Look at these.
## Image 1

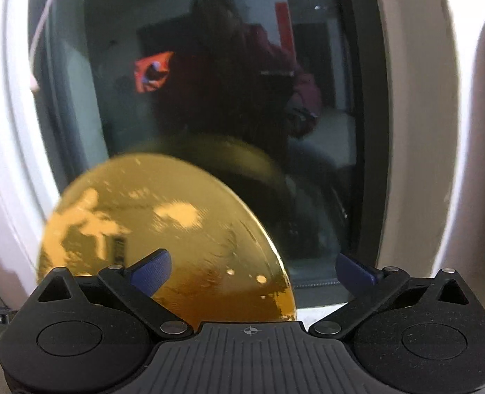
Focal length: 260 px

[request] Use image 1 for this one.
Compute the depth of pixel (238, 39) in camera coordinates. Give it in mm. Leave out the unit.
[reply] 227
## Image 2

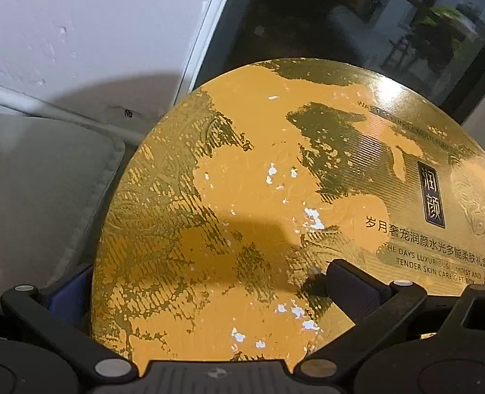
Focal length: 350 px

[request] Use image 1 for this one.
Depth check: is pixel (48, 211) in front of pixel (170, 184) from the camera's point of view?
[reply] No
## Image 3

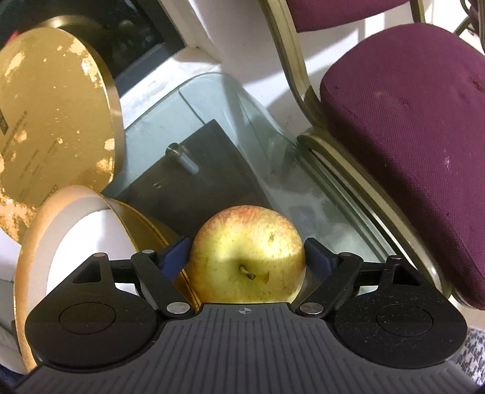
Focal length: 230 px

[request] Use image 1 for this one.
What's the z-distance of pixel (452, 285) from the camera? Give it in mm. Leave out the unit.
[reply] 65
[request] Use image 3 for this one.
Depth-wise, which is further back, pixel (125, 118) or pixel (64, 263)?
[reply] pixel (125, 118)
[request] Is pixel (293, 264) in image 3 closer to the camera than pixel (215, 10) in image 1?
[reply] Yes
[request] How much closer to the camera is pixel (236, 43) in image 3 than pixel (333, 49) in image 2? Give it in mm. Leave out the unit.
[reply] 221
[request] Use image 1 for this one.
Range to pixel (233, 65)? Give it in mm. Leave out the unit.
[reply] 240
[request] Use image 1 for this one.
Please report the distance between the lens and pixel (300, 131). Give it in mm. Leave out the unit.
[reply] 262
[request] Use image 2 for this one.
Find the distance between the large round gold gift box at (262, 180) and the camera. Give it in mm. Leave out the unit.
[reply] 171
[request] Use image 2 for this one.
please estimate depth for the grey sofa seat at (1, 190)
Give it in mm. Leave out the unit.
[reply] 325
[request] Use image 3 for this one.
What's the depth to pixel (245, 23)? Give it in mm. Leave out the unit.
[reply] 270
